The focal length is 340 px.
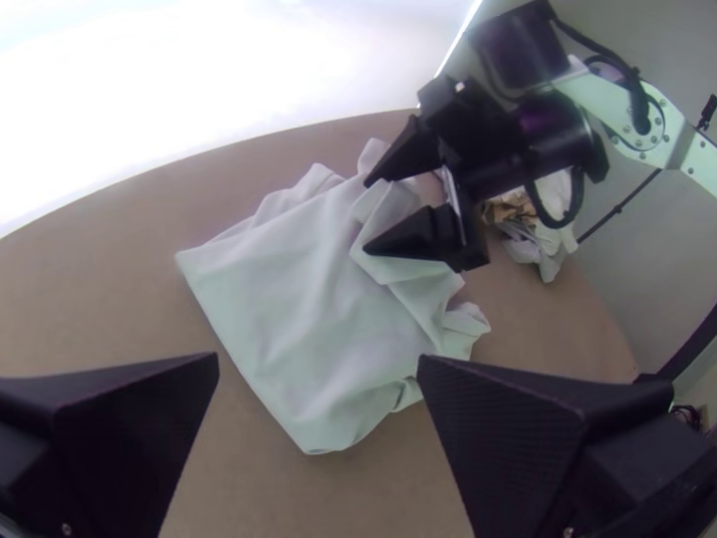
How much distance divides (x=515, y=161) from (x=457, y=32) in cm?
88.2

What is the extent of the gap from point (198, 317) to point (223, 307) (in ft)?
0.135

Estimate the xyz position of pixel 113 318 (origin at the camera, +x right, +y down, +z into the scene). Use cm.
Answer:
(-22.4, 4.5, 25.6)

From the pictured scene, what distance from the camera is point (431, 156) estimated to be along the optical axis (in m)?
0.302

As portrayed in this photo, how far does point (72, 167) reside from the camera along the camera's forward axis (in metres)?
0.433

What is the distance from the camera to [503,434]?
6.5 centimetres

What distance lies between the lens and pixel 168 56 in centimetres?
41.8

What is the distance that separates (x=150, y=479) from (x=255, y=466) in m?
0.224

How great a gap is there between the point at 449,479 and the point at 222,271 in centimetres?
30.6

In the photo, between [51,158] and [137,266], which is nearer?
[137,266]

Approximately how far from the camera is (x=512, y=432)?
6.2cm

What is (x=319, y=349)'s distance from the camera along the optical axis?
27.4 cm

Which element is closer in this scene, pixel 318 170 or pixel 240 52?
pixel 318 170

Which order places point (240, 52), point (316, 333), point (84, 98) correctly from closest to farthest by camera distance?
1. point (316, 333)
2. point (84, 98)
3. point (240, 52)

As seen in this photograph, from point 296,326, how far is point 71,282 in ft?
0.765

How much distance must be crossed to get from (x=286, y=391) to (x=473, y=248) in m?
0.177

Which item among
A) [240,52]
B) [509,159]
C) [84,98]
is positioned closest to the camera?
[509,159]

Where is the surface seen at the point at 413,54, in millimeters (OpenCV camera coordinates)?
(168, -586, 804)

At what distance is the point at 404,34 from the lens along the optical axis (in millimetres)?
716

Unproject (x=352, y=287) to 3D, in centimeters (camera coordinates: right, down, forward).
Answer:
(-0.6, 1.6, 30.2)

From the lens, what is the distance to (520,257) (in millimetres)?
509

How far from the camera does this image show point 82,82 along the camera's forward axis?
335mm

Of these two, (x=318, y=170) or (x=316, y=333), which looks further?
(x=318, y=170)
